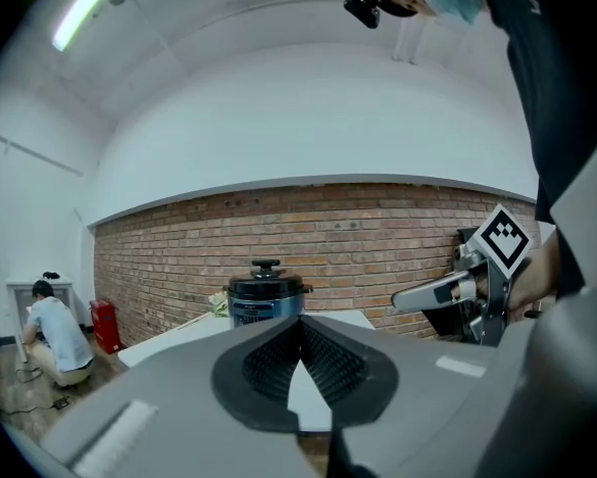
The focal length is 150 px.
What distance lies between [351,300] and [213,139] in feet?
4.106

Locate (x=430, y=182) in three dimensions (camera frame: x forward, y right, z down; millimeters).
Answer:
(703, 756, -326)

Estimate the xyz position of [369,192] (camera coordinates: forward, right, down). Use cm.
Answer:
(80.6, 40.1, -26.2)

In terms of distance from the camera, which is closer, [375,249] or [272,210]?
[375,249]

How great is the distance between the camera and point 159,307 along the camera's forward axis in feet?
2.811

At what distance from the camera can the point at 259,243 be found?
0.833 meters

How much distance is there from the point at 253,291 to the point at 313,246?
0.474m

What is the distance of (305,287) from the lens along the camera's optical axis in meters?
0.464

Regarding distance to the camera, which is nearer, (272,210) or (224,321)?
(224,321)

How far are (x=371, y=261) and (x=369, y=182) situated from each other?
0.426 metres

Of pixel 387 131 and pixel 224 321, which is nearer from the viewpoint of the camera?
pixel 224 321

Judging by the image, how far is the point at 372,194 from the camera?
0.803 meters

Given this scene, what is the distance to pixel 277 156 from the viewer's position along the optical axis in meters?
0.738

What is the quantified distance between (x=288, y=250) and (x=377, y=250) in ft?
1.547

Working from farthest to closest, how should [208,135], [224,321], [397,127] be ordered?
1. [208,135]
2. [397,127]
3. [224,321]

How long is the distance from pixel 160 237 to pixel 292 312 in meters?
1.155

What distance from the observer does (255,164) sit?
74.4 cm

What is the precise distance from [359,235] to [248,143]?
79.8 centimetres

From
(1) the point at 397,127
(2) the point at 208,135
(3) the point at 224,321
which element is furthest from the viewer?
(2) the point at 208,135

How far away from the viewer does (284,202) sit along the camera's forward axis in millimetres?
848

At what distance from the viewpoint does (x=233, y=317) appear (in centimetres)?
37.5

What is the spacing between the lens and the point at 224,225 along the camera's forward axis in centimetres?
87.0

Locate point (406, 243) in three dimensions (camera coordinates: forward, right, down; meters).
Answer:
(0.751, 0.595, 0.025)
